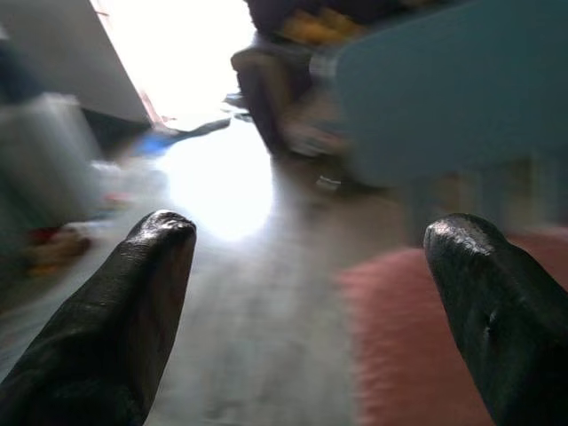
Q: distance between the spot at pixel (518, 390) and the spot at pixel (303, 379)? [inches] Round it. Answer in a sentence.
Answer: A straight line from the spot at pixel (518, 390) to the spot at pixel (303, 379) would be 33 inches long.
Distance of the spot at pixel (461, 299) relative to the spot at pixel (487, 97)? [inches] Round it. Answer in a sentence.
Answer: The spot at pixel (461, 299) lies at a distance from the spot at pixel (487, 97) of about 16 inches.
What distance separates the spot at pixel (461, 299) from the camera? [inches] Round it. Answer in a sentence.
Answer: The range from the camera to the spot at pixel (461, 299) is 3 inches.
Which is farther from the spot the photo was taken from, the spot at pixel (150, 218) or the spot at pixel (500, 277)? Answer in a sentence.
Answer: Measured from the camera, the farther of the spot at pixel (150, 218) and the spot at pixel (500, 277) is the spot at pixel (150, 218).
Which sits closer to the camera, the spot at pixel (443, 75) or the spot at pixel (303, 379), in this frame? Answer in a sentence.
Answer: Of the two, the spot at pixel (443, 75) and the spot at pixel (303, 379), the one nearest the camera is the spot at pixel (443, 75).
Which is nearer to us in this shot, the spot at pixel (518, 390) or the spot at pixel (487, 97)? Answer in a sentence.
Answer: Of the spot at pixel (487, 97) and the spot at pixel (518, 390), the one nearer the lens is the spot at pixel (518, 390).
